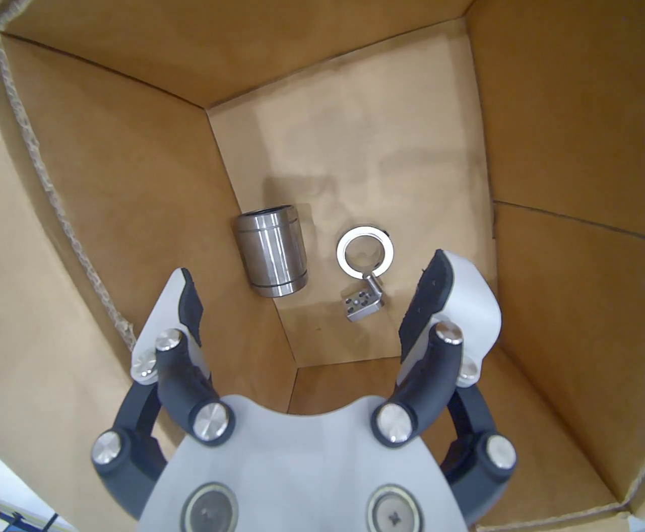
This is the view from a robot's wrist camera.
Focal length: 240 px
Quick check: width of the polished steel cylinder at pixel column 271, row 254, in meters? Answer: Something like 0.053 m.
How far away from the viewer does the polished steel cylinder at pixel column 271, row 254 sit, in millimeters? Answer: 188 mm from the camera.
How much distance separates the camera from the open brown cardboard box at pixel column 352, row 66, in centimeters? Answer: The open brown cardboard box at pixel column 352, row 66 sits about 18.2 cm away.
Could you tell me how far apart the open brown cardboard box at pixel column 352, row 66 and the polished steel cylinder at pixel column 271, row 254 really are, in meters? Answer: About 0.161 m apart.
